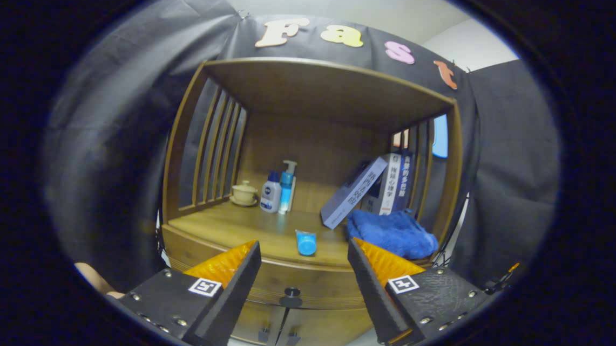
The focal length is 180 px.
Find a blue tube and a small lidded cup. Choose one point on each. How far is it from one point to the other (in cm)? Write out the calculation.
Blue tube: pixel (305, 242), depth ≈ 27.5 cm
Small lidded cup: pixel (244, 194), depth ≈ 52.5 cm
Offset in the image plane ≈ 20.1 cm
Depth offset = 52.5 − 27.5 = 25.0 cm
Distance = √(offset in the image plane² + depth offset²) = √(20.1² + 25.0²) = 32.1 cm
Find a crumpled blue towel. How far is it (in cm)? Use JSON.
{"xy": [394, 233], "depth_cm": 28.9}
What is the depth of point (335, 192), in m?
0.604
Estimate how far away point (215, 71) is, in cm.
29.4
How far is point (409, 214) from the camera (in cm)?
37.8
